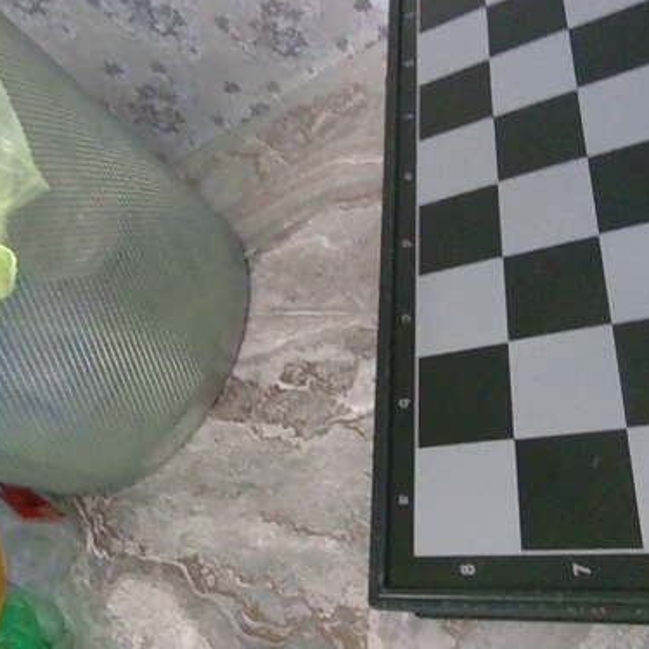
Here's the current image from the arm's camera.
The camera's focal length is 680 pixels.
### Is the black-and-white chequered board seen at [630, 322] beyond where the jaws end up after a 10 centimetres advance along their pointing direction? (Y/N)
Y.

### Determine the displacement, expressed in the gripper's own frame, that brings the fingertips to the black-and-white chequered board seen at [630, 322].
Right by 11.0 centimetres / down by 4.4 centimetres / forward by 14.8 centimetres.

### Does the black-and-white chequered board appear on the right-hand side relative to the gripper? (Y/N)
Y.

